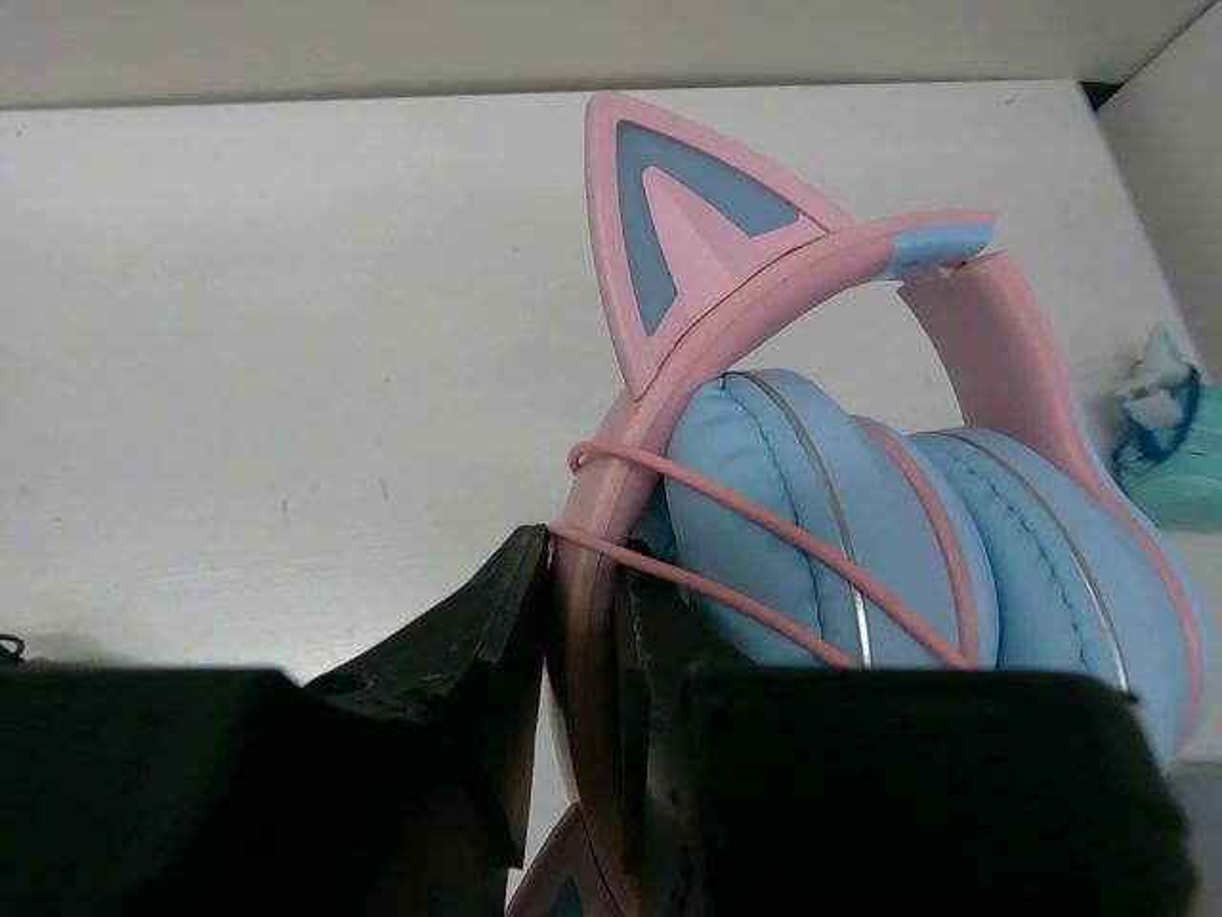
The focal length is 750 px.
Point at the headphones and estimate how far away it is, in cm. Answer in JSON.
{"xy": [833, 539], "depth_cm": 11.0}
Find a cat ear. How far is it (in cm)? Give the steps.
Pixel: (694, 211)
Opposite edges: (587, 119), (728, 292)
Size in the image = √((728 - 587)² + (292 - 119)²) = 223 px
Physical size ≈ 3.8 cm
Distance from the camera = focal length · physical size / size in the image = 750 · 3.8 / 223 = 12.8 cm
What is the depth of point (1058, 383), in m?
0.15
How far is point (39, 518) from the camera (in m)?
0.46
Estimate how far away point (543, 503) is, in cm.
52.4
